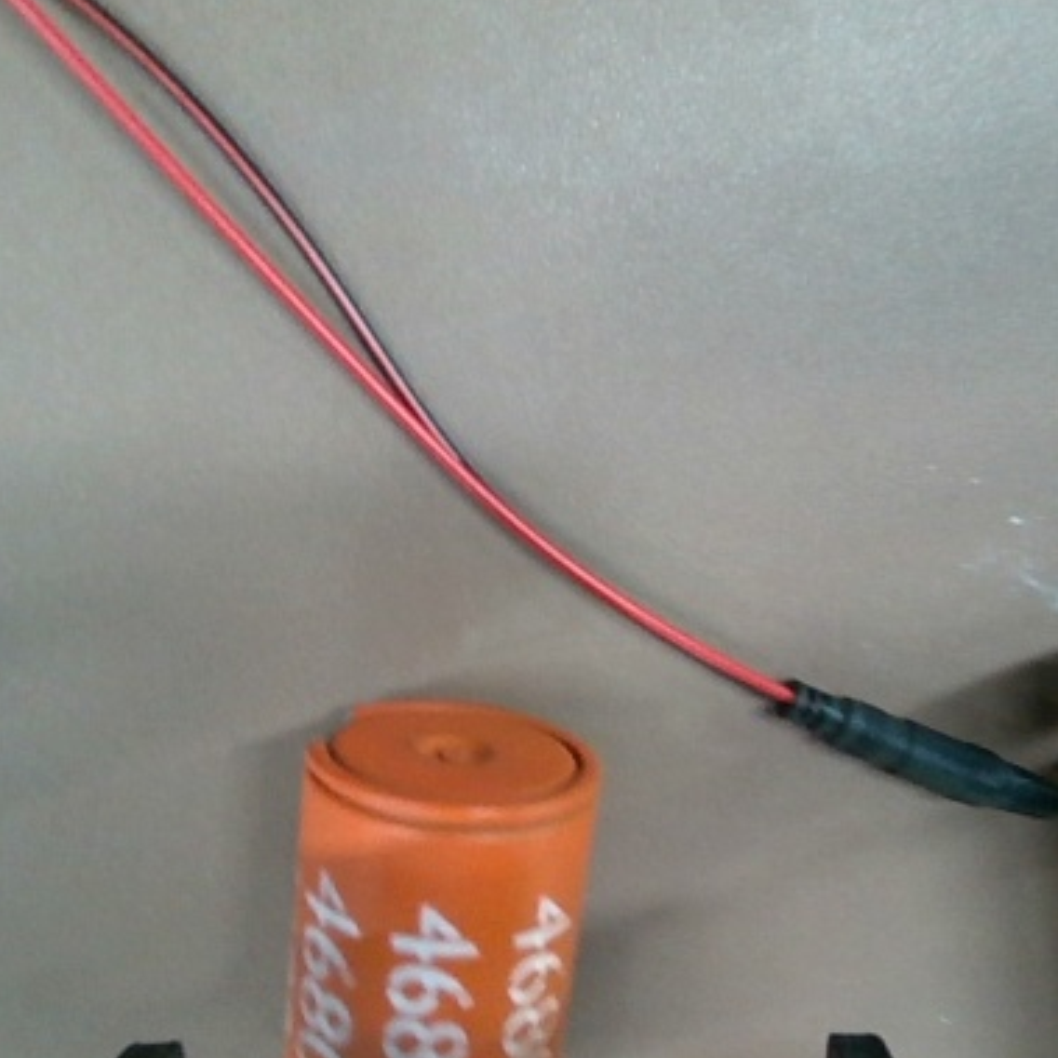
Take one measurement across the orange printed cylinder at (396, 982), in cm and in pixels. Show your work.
Physical span ≈ 4.4 cm
Opposite edges: (288, 971), (571, 1001)
Span in pixels = sqrt((571 - 288)^2 + (1001 - 971)^2) = 285 px
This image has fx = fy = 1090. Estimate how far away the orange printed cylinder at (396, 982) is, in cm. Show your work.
Depth = focal length * physical span / span in pixels = 1090 * 4.4 / 285 = 16.8 cm
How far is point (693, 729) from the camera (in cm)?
19.5
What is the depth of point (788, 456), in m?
0.183
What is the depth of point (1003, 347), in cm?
18.4
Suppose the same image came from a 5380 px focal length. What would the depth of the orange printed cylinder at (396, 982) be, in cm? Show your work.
Depth = focal length * physical span / span in pixels = 5380 * 4.4 / 285 = 83.1 cm
